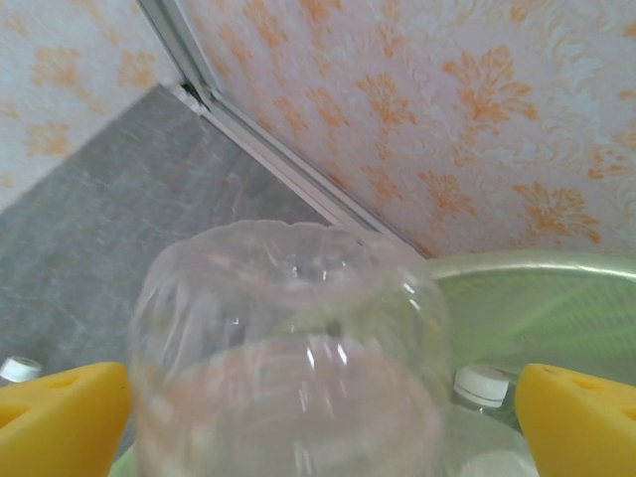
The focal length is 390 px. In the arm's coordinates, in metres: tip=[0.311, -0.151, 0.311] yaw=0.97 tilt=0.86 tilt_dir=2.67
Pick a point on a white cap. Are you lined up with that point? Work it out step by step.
White cap: pixel (18, 370)
Going straight down, the gripper lands at: (367, 392)
Error right in the image ≈ -0.330 m
Error up in the image ≈ 0.018 m
Image right, in the arm's axes = (cos(yaw), sin(yaw)) = (cos(0.97), sin(0.97)) = (0.565, 0.825)
Image up, in the arm's axes = (-sin(yaw), cos(yaw)) = (-0.825, 0.565)
Move = error right × image right + error up × image up = -0.330 × (0.565, 0.825) + 0.018 × (-0.825, 0.565) = (-0.201, -0.262) m
New position = tip + move = (0.311, -0.151) + (-0.201, -0.262) = (0.110, -0.413) m
Length of the move = √((-0.201)² + (-0.262)²) = 0.330 m
Lined up (within 0.02 m)? 0.330 ≥ 0.02, so no
